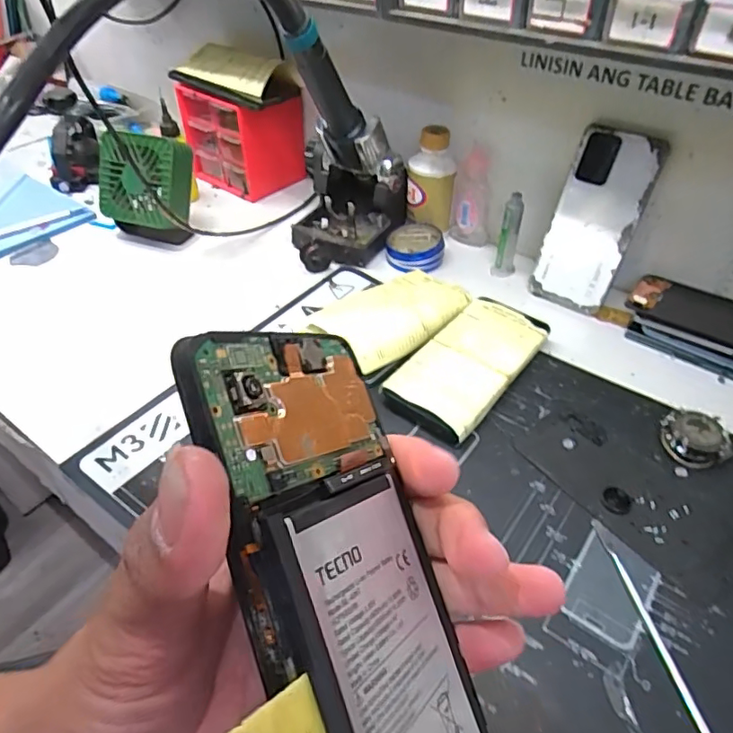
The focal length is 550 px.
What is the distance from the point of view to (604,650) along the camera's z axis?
31.6 cm

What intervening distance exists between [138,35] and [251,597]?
896mm

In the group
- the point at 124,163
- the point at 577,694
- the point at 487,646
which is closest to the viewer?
the point at 487,646

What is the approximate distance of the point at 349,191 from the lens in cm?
62.5

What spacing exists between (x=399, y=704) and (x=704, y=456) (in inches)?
13.61

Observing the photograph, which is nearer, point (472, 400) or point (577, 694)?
point (577, 694)

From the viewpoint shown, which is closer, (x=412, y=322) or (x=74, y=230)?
(x=412, y=322)

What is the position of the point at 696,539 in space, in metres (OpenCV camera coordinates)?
(0.217, 0.114, 0.362)

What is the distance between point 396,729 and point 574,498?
289 millimetres

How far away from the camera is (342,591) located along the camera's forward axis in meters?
0.136

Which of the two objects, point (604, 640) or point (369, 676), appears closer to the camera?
point (369, 676)

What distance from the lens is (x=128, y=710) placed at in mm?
134

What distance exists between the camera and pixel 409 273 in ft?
1.884

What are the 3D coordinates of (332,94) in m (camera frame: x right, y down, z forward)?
(-0.031, -0.252, 0.511)

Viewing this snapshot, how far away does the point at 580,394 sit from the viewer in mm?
459

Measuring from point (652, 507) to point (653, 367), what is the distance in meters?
0.166

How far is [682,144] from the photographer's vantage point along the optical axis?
464mm

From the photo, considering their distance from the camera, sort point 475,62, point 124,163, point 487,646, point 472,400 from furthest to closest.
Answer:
point 124,163
point 475,62
point 472,400
point 487,646

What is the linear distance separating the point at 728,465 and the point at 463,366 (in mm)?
205

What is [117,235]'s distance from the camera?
25.80 inches

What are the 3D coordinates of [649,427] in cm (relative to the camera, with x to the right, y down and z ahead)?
(22.3, 4.8, 43.4)

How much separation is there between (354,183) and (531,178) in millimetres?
192

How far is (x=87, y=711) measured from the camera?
0.444 feet
